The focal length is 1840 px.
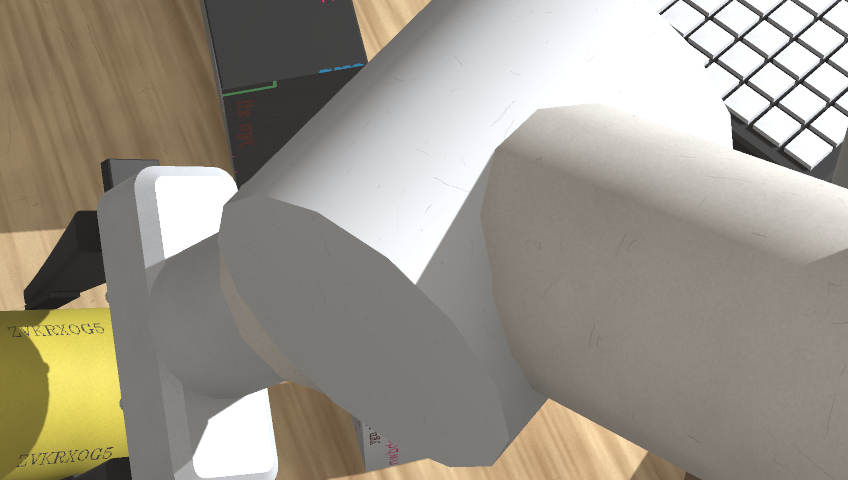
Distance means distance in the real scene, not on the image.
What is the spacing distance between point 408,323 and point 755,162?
8.4 centimetres

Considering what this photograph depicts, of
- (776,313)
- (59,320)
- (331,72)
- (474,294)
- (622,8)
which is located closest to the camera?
(776,313)

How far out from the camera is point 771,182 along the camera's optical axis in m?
0.371

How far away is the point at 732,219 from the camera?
362 mm

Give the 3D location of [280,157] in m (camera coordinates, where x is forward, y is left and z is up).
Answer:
(0.429, 0.034, 0.019)

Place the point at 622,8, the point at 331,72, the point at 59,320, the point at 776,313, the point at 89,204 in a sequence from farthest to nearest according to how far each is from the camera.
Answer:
the point at 89,204 > the point at 331,72 > the point at 59,320 > the point at 622,8 > the point at 776,313

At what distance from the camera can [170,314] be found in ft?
1.726

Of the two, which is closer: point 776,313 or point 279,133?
point 776,313

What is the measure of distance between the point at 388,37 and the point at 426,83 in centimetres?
50.9

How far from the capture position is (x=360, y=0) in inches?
36.95

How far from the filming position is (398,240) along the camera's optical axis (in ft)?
1.295

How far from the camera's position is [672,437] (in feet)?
1.207

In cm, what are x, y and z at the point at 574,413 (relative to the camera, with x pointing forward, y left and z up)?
(80.4, -6.6, -7.6)

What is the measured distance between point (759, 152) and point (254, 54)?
24.5cm

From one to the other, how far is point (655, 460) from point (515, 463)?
0.198 feet

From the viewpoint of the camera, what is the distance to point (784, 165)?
33.87 inches

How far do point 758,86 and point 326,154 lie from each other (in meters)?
0.507

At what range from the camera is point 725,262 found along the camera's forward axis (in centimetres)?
35.6

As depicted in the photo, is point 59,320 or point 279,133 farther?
point 279,133

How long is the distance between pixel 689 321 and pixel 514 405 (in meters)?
0.067

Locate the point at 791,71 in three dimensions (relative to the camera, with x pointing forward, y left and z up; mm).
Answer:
(888, -178, 81)

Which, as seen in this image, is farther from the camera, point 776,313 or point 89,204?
point 89,204

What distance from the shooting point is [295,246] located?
419 millimetres
